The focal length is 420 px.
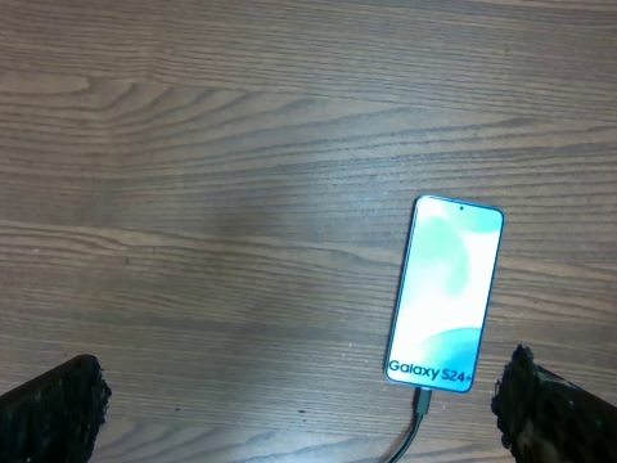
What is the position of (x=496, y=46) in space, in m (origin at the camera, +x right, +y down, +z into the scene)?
(0.159, -0.156, 0.351)

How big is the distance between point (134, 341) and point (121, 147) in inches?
6.39

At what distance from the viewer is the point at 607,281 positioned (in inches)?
14.14

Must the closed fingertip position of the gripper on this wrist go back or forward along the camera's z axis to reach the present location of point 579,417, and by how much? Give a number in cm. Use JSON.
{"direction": "back", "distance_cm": 2.4}

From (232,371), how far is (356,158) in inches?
8.16

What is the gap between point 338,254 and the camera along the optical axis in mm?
352

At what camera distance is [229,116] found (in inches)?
13.63

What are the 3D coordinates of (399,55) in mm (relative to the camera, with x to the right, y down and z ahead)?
(76, -147, 349)

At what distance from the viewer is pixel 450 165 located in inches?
13.87

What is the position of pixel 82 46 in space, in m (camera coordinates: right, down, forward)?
(-0.186, -0.152, 0.342)

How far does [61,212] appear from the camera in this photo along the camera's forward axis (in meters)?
0.345

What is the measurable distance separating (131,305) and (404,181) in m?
0.251

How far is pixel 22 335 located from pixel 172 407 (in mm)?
140

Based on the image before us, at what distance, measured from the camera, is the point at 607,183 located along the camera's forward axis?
0.357 meters

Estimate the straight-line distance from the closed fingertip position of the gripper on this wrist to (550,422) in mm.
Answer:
50

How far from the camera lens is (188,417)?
35.3cm

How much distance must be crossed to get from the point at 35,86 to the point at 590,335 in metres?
0.516

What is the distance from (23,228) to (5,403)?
0.333 m

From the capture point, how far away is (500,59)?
35.1 centimetres

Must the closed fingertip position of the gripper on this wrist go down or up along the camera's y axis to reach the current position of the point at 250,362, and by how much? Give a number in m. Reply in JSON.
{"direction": "down", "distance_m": 0.076}

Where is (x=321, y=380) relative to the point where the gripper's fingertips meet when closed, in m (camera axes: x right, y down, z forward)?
(0.013, 0.092, 0.260)

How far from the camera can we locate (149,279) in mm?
348
